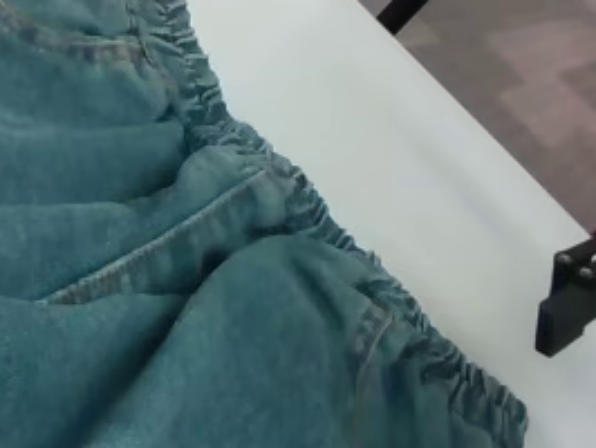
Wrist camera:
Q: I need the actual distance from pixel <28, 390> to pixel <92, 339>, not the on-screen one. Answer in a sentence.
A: Measured point to point, pixel <28, 390> and pixel <92, 339> are 3.8 cm apart.
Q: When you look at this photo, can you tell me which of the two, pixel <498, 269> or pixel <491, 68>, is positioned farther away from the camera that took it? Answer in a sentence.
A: Checking pixel <498, 269> against pixel <491, 68>, the farther from the camera turns out to be pixel <491, 68>.
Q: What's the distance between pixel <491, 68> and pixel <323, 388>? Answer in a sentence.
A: The distance of pixel <491, 68> from pixel <323, 388> is about 225.9 cm.
